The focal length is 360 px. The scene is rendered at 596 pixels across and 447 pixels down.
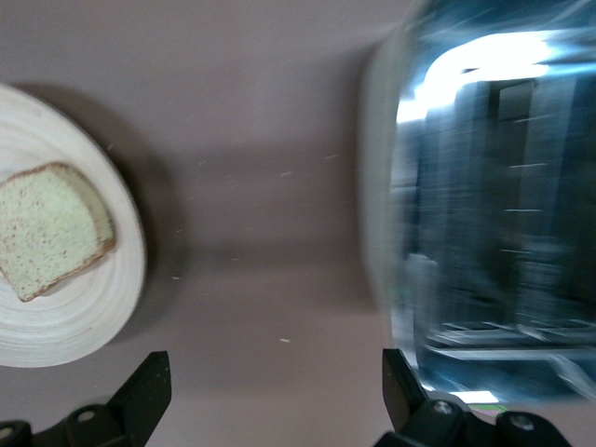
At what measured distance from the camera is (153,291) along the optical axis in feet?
1.35

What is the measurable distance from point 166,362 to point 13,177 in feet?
1.09

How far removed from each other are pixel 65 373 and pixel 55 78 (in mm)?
350

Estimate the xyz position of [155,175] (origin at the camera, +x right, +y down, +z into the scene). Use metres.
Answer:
(-0.150, -0.051, 0.371)

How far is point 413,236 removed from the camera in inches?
7.63

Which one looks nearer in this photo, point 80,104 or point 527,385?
point 527,385

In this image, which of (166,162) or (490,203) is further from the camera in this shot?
(166,162)

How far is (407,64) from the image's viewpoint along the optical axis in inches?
6.87

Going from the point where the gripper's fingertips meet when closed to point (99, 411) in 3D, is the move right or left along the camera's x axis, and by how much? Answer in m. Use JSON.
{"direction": "left", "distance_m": 0.049}

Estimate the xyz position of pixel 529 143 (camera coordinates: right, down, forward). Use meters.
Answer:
(0.121, -0.043, 0.189)

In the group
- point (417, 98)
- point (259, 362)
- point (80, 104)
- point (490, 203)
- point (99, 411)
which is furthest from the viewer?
point (259, 362)

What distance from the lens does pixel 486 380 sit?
0.704 feet

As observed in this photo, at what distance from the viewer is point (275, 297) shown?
0.40 metres

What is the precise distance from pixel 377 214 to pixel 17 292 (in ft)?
1.32

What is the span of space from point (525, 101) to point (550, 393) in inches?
6.69

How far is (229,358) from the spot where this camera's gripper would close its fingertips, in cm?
29.5

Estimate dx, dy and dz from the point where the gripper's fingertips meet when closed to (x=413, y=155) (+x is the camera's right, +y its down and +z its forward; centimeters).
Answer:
(6.8, -9.5, 1.8)

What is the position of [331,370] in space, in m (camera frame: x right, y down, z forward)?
(0.037, 0.173, 0.429)

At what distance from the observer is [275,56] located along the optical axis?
0.33 m

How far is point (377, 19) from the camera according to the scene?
0.32 m

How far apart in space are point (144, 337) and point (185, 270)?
0.10m

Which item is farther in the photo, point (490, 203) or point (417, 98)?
point (490, 203)

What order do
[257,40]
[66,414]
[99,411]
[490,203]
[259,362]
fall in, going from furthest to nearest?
[66,414], [259,362], [257,40], [490,203], [99,411]

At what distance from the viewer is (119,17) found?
0.33 m

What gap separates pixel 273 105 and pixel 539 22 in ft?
0.76

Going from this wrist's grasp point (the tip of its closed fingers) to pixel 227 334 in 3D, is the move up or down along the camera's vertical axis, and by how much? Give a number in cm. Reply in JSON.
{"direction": "down", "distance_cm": 6.9}

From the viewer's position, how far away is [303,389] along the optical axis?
0.44 m
